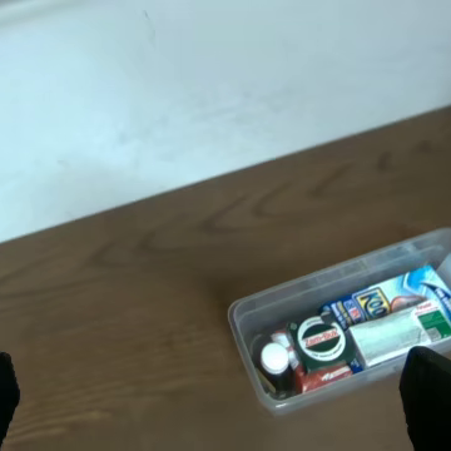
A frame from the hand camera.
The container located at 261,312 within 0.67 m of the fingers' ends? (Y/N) Y.
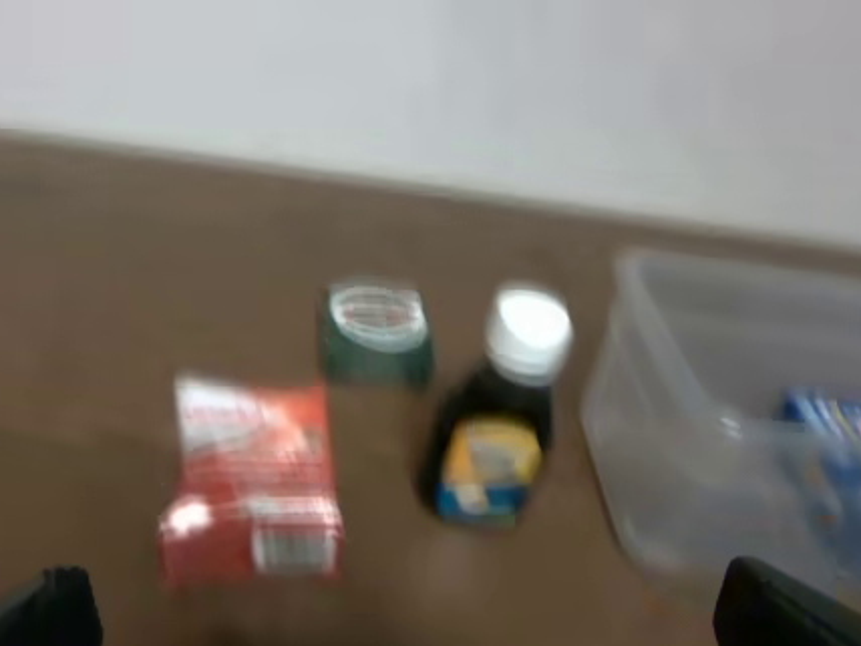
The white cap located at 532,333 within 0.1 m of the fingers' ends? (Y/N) N.
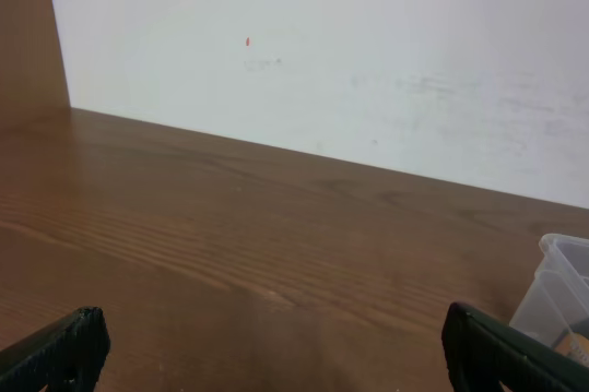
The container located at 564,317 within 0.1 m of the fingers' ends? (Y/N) N.
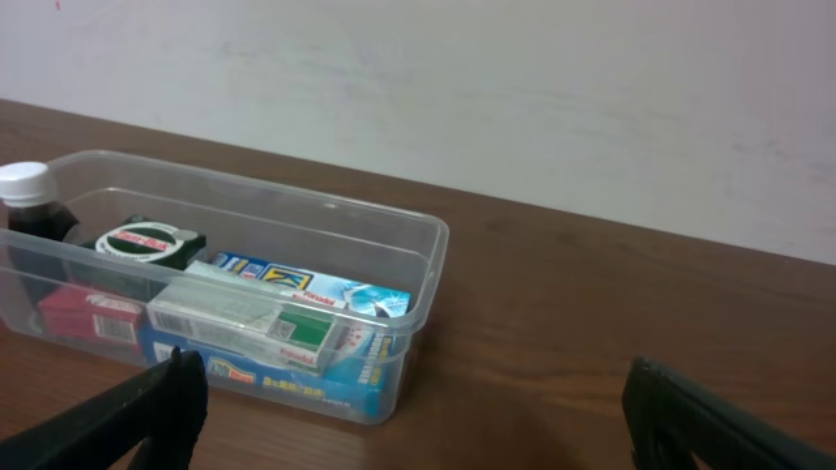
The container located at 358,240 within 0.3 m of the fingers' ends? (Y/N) Y.
